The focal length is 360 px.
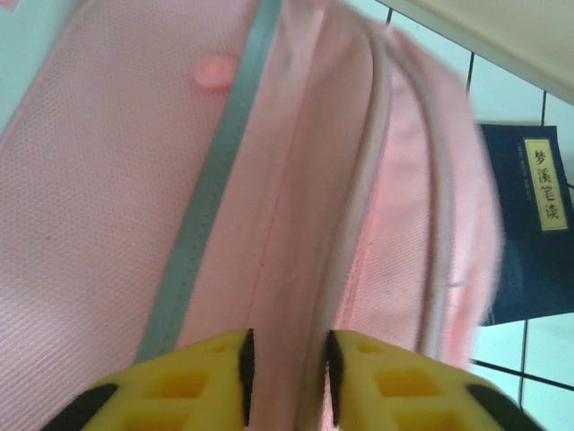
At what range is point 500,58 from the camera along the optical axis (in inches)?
14.64

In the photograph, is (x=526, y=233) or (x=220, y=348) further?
(x=526, y=233)

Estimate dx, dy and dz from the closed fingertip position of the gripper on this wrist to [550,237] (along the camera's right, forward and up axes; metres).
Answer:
(0.256, 0.248, 0.015)

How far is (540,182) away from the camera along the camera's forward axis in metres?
0.35

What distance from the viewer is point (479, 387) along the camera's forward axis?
0.06 meters

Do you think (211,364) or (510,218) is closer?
(211,364)

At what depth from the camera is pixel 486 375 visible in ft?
0.98

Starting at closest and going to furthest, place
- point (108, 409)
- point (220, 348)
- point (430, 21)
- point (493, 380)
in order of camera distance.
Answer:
point (108, 409), point (220, 348), point (493, 380), point (430, 21)

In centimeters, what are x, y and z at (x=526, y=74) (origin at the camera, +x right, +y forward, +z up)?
(26.1, 37.9, 15.4)

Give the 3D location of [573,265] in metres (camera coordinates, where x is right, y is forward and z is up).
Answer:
(0.281, 0.343, -0.046)

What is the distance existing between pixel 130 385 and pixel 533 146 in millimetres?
420

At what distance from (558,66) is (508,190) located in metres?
0.17

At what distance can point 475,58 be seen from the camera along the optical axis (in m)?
0.36

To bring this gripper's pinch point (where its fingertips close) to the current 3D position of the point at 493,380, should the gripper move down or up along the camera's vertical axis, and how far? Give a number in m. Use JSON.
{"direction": "down", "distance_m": 0.105}

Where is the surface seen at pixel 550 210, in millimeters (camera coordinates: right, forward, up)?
(262, 348, 7)

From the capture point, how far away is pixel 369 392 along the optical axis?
6.2 cm

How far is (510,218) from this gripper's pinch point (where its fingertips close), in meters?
0.32

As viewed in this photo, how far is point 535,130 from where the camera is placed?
365mm

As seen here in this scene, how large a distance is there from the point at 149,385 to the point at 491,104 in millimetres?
403

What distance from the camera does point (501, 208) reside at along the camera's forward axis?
33.0 centimetres

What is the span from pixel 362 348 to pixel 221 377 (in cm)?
3.2

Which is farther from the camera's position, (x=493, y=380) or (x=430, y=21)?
(x=430, y=21)

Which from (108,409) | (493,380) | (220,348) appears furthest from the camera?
(493,380)

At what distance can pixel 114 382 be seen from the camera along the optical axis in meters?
0.06

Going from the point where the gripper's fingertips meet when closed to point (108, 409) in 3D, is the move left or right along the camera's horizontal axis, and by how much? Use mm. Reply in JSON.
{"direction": "left", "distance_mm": 30}

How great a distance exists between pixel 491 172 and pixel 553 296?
0.13 meters

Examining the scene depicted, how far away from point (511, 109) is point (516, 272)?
17.0cm
